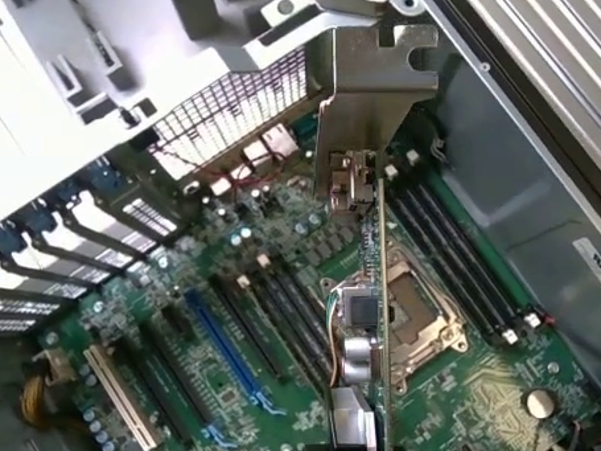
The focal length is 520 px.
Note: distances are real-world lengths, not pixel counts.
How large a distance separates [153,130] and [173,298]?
0.527ft

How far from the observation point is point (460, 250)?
0.387 m

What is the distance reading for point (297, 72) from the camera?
0.342m

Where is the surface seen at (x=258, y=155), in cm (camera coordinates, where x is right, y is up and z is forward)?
(-3.0, 5.0, 38.2)

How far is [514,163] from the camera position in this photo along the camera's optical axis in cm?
28.3

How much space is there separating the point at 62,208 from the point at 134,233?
0.212 feet

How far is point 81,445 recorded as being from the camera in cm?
35.9

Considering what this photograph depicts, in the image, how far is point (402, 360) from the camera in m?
0.369

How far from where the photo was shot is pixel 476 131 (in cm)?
30.7

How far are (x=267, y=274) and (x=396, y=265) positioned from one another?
9.6 centimetres

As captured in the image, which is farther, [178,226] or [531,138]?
[178,226]

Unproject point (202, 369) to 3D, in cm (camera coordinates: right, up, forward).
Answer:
(-7.2, -10.6, 37.8)

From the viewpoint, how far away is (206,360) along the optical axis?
38.0 centimetres

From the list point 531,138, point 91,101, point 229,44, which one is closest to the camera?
point 531,138

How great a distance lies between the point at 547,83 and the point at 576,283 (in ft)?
0.676

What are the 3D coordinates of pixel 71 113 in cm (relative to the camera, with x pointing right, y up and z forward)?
(-18.8, 9.2, 44.0)

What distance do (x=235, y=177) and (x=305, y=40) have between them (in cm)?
14.1

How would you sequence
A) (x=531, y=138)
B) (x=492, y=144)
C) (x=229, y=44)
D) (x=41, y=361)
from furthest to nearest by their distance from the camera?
(x=229, y=44) > (x=41, y=361) > (x=492, y=144) > (x=531, y=138)

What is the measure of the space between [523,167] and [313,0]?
0.468ft

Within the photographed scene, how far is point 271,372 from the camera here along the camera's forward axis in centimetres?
36.6

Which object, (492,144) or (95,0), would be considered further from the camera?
(95,0)

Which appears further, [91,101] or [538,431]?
[91,101]

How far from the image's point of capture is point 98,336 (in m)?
0.387
